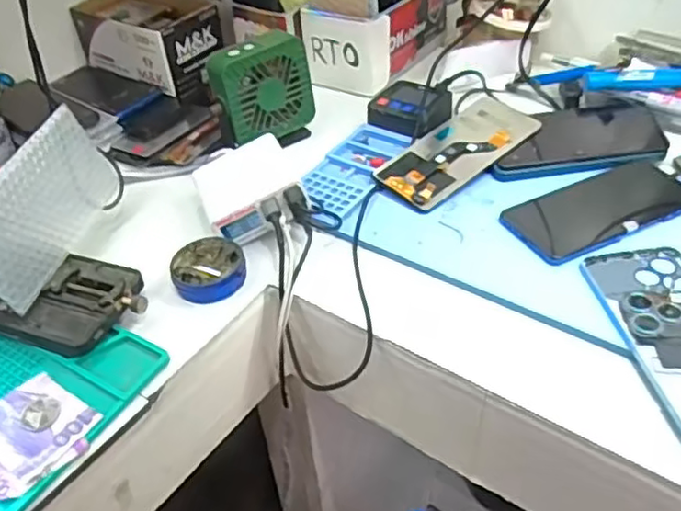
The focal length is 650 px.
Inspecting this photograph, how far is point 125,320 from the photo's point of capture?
506mm

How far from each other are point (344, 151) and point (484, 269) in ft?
0.700

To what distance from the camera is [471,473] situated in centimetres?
51.4

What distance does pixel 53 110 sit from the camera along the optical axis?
551 millimetres

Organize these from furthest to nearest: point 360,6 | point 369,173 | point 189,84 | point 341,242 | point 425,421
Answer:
point 189,84, point 360,6, point 369,173, point 341,242, point 425,421

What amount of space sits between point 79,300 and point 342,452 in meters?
0.360

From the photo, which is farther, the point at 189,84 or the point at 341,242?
the point at 189,84

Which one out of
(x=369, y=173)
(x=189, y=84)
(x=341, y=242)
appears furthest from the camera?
(x=189, y=84)

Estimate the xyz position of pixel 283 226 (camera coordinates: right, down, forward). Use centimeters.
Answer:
(-4.8, -2.4, 54.5)

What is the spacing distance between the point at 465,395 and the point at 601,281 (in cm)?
14.0

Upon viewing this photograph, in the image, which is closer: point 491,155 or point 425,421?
point 425,421

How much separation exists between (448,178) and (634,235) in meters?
0.162

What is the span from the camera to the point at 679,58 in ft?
2.299

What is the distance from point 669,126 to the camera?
0.670 metres

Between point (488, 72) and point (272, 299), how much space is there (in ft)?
1.329

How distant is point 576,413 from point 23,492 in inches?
14.07

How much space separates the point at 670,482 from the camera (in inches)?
15.62

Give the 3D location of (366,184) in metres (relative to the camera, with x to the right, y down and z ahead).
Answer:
(0.024, -0.068, 0.622)

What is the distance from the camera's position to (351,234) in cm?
56.4

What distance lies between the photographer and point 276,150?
2.065ft

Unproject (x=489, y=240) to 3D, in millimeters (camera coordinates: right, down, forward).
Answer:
(124, -13, 552)

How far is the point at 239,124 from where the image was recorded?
64.8 centimetres
